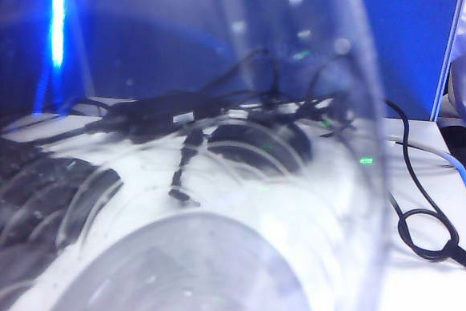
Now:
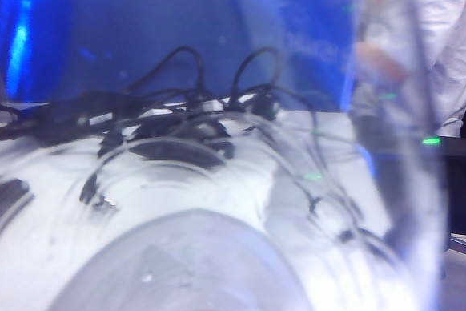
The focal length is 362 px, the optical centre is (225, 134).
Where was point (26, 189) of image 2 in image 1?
[117, 179]
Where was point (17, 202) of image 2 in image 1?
[109, 189]
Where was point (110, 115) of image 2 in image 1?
[192, 114]
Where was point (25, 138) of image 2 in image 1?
[117, 132]
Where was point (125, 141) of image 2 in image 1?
[205, 140]
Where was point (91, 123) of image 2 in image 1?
[174, 120]
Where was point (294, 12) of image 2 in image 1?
[382, 15]
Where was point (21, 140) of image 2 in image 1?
[114, 134]
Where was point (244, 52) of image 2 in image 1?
[325, 56]
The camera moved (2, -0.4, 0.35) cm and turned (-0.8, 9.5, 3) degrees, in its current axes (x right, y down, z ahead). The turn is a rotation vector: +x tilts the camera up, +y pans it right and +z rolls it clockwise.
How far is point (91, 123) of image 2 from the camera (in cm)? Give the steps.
Same point in image 1: (174, 120)
Lens distortion: small
Corrected for the turn = (174, 120) rotated by (0.8, -9.5, -3) degrees = (110, 119)
Parallax in x = 110 - 91 = 19 px
Pixels from centre = 110 - 225 = -115 px
Depth = (focal length · move right - pixels from centre · move ahead) / parallax = (362 · 2 - (-115) · 0.35) / 19 = (724 - (-40.25)) / 19 = 764.25 / 19 = 40.2 cm
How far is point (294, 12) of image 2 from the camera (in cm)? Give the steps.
Same point in image 1: (382, 15)
Lens distortion: small
Corrected for the turn = (382, 15) rotated by (0.8, -9.5, -3) degrees = (309, 10)
Parallax in x = 309 - 294 = 15 px
Pixels from centre = 309 - 225 = 84 px
Depth = (focal length · move right - pixels from centre · move ahead) / parallax = (362 · 2 - 84 · 0.35) / 15 = (724 - 29.4) / 15 = 694.6 / 15 = 46.3 cm
